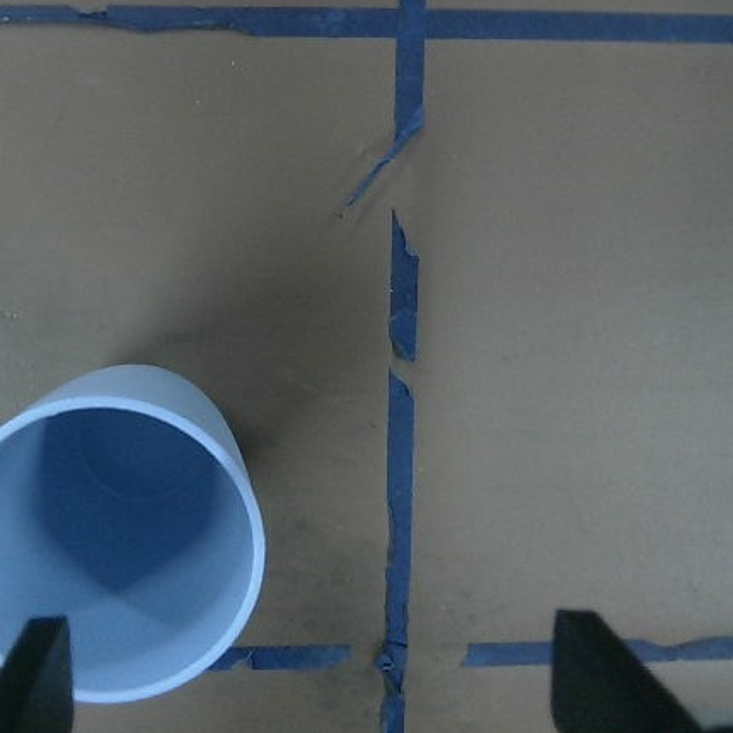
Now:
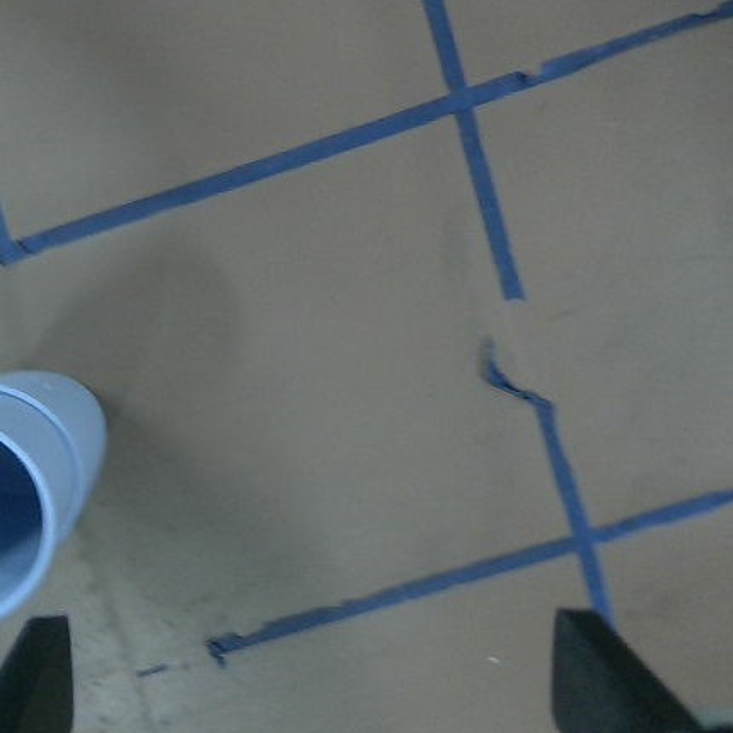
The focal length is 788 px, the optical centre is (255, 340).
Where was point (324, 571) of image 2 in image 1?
out of view
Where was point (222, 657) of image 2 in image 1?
out of view
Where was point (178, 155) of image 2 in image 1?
out of view
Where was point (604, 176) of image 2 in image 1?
out of view
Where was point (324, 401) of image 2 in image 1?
out of view
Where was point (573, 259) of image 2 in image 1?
out of view
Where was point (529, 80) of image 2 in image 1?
out of view
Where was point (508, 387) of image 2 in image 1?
out of view
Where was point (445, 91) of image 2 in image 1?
out of view
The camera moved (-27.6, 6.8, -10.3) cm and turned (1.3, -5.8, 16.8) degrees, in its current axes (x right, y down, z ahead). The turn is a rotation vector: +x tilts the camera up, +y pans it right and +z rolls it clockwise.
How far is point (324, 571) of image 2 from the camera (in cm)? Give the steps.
Match in image 1: out of view, so can't triangulate
Depth by eye ≈ 41.8 cm
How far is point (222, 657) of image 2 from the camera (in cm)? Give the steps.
Match in image 1: out of view, so can't triangulate
Depth by eye ≈ 42.6 cm
